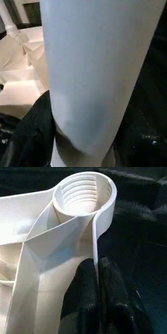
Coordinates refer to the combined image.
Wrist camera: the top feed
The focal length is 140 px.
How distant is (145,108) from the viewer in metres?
0.263

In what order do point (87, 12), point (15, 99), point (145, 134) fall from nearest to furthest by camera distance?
1. point (87, 12)
2. point (145, 134)
3. point (15, 99)

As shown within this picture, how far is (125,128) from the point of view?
69 millimetres

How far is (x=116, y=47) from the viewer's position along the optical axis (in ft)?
0.143

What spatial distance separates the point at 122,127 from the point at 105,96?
0.090ft

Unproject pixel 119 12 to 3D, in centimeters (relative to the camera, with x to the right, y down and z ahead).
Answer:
(1.0, -2.0, 3.9)

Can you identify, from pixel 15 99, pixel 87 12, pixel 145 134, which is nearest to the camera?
pixel 87 12

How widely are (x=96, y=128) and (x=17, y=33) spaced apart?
580mm

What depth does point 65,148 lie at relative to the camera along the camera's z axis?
0.075 m

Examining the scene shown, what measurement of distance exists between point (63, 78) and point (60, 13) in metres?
0.022

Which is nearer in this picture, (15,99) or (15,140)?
(15,140)

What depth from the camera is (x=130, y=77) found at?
0.175ft

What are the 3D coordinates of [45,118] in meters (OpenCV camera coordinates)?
(-0.019, 0.017, 0.067)

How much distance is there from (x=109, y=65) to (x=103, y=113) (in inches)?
0.88

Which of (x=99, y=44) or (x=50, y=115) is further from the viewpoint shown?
(x=50, y=115)

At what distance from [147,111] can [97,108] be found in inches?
9.08

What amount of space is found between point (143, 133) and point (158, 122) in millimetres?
206

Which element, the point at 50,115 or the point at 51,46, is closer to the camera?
the point at 51,46

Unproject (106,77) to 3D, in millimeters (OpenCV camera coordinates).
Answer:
(8, -2, 49)

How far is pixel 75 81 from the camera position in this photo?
5.1 cm

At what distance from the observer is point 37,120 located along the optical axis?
2.48 inches

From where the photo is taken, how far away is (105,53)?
0.044 meters

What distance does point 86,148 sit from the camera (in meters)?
0.071
